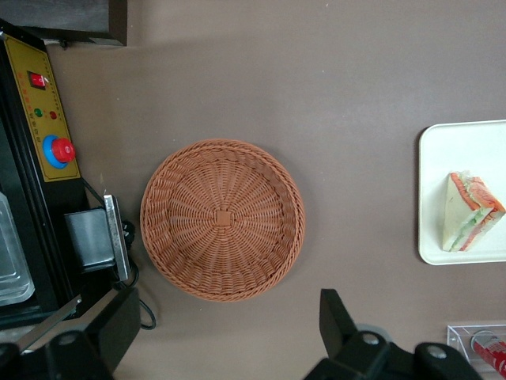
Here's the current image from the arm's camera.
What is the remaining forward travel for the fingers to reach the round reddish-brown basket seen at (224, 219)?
About 40.7 cm, forward only.
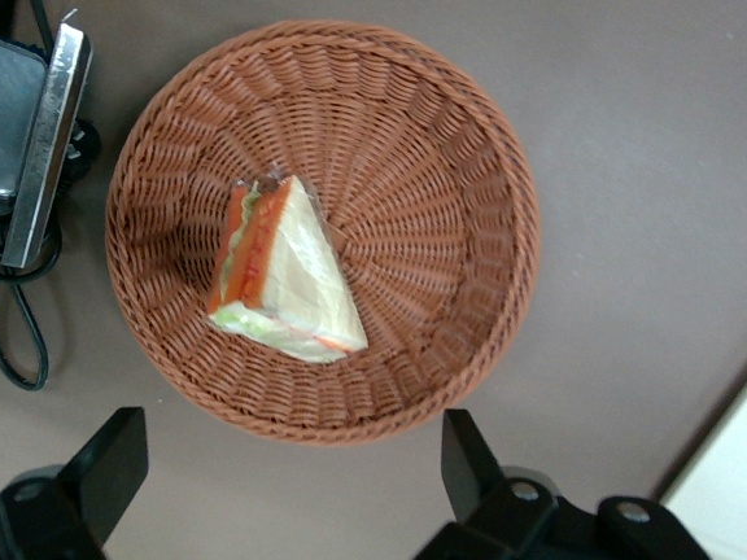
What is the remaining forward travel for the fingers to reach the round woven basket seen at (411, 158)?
About 21.2 cm, forward only.
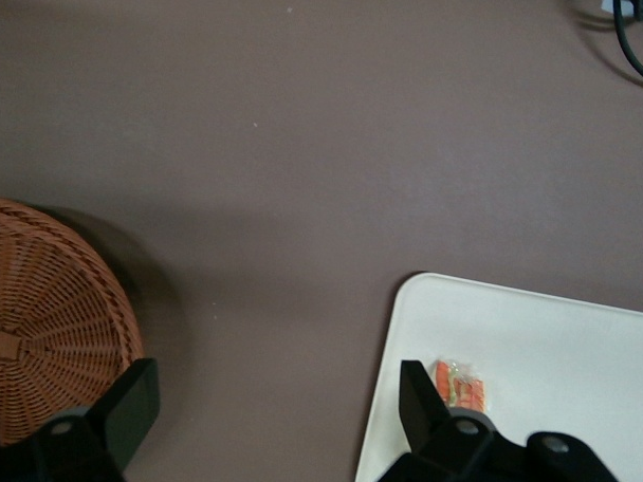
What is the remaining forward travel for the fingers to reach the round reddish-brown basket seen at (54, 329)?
About 22.3 cm, forward only.
